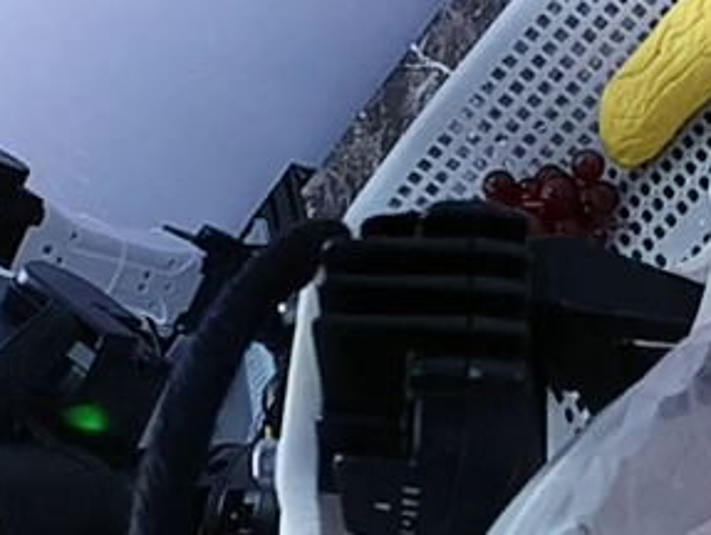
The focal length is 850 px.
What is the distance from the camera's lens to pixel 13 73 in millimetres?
769

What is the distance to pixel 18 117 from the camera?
799 mm

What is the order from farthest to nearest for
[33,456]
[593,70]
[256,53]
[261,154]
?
[261,154]
[256,53]
[593,70]
[33,456]

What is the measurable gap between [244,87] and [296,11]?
95 mm

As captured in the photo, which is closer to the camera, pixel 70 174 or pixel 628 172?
pixel 628 172

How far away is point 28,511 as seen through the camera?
0.149m

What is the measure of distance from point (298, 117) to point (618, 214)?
1.472 feet

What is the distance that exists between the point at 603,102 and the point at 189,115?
1.592ft

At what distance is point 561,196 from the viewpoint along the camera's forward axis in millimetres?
461

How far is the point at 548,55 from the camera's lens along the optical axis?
19.00 inches

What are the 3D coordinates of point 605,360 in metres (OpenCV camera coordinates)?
(0.053, 0.020, 0.174)

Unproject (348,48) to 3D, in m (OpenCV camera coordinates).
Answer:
(-0.009, -0.214, 0.814)

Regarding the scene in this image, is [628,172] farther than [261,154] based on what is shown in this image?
No

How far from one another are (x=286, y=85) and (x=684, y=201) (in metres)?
0.483

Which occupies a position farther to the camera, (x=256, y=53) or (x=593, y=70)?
(x=256, y=53)

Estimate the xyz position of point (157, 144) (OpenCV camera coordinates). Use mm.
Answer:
(-204, -124, 851)

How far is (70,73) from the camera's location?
2.569ft

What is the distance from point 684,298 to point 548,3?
1.120 ft

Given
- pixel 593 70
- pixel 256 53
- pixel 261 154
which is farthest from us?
pixel 261 154

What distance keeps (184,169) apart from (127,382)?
26.34 inches

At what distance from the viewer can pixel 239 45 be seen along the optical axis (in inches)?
31.36

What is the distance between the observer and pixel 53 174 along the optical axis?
2.792 feet

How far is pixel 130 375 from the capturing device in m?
0.229
